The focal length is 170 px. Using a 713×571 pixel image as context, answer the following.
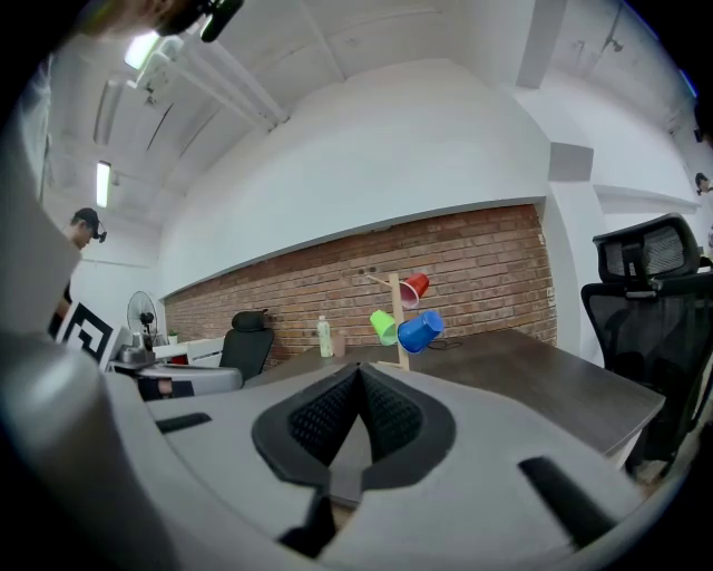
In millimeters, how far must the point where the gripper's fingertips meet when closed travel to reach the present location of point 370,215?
867

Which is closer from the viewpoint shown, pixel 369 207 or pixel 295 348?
pixel 369 207

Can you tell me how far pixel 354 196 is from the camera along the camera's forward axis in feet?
2.977

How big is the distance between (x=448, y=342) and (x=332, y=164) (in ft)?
4.141

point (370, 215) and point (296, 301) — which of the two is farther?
point (296, 301)

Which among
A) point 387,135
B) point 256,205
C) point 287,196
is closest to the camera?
point 387,135

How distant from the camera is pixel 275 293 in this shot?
4.039 ft

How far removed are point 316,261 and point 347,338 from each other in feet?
1.795

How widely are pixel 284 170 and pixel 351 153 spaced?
1.837 ft

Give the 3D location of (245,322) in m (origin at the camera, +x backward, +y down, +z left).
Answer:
(-1.095, 0.322, 0.835)

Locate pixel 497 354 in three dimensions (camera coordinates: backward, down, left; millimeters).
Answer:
(-503, 286, -535)

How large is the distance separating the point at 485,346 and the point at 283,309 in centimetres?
126.8

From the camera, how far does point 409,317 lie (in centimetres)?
90.6

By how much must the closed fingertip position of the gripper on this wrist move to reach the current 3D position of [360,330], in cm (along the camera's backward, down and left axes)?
(-88.6, 25.7, -2.3)

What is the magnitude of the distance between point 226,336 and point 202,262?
39.12 inches

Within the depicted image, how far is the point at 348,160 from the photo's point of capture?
93.6cm

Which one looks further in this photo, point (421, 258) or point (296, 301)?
point (296, 301)

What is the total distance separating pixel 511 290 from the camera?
72.8 centimetres

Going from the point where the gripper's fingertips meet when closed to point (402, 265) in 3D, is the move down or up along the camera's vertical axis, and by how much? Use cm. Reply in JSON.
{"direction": "up", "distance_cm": 13.1}

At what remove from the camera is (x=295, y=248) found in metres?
1.078

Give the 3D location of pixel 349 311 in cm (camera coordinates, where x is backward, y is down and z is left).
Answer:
(-102.5, 19.8, 5.3)

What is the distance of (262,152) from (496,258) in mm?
2060

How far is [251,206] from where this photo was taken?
1206 mm

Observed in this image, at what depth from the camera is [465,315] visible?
2.653 feet

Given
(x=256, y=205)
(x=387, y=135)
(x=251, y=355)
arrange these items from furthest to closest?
(x=256, y=205), (x=251, y=355), (x=387, y=135)

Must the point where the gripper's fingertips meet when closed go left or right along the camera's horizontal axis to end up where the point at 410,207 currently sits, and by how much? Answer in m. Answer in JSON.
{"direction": "right", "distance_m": 0.278}

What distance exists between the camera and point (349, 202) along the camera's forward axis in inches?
36.08
